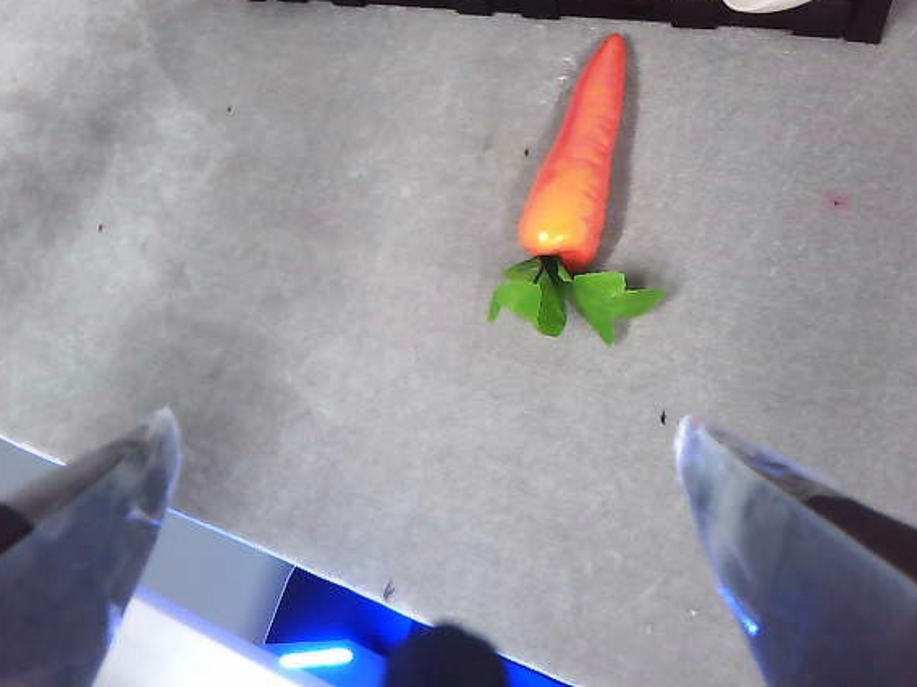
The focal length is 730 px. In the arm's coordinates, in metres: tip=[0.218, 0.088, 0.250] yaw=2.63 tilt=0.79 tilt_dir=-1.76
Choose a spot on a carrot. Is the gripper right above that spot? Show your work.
Carrot: pixel (566, 209)
Where the gripper would land: (581, 528)
Offset right in the image ≈ 0.006 m, after correcting for the viewing angle (in raw pixels, the point is left of the landing spot)
Offset up in the image ≈ 0.148 m
Image right, in the arm's axes = (cos(yaw), sin(yaw)) = (cos(2.63), sin(2.63)) = (-0.872, 0.490)
Image up, in the arm's axes = (-sin(yaw), cos(yaw)) = (-0.490, -0.872)
Move = offset right × image right + offset up × image up = 0.006 × (-0.872, 0.490) + 0.148 × (-0.490, -0.872) = (-0.078, -0.126) m
Goal = tip + move = (0.218, 0.088) + (-0.078, -0.126) = (0.140, -0.038) m
Length of the move = √((-0.078)² + (-0.126)²) = 0.148 m
Lined up (within 0.02 m)? 0.148 ≥ 0.02, so no
